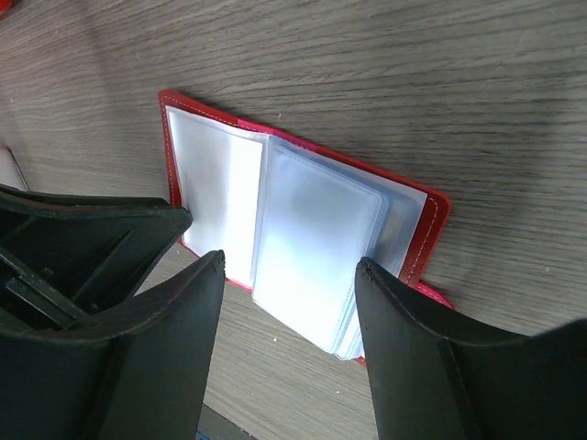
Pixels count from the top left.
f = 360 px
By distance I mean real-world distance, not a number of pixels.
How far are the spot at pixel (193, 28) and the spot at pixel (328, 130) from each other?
86 millimeters
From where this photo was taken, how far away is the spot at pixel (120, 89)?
226 millimeters
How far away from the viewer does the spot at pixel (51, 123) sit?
304 millimeters
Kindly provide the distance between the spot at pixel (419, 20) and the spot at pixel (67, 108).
273 millimeters
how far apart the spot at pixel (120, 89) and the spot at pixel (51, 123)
125 millimeters
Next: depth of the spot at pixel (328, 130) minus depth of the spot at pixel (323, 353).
-58 millimeters
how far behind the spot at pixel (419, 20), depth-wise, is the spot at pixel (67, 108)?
163 millimeters
